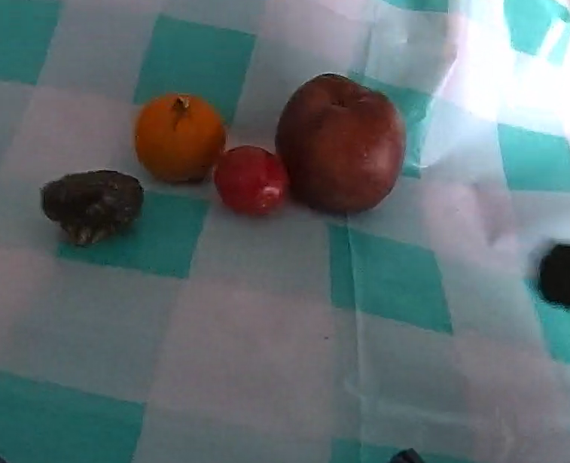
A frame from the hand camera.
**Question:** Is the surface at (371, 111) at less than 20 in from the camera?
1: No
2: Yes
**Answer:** 2

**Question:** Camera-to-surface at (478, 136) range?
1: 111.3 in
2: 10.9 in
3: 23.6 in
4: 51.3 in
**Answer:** 2

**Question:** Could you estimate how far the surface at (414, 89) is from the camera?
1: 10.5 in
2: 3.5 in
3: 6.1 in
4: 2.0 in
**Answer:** 1

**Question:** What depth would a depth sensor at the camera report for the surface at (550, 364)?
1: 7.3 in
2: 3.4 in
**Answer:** 1

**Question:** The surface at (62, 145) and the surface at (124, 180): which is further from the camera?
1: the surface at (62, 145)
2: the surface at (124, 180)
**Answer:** 1

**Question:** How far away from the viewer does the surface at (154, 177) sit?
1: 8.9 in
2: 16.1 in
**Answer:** 1

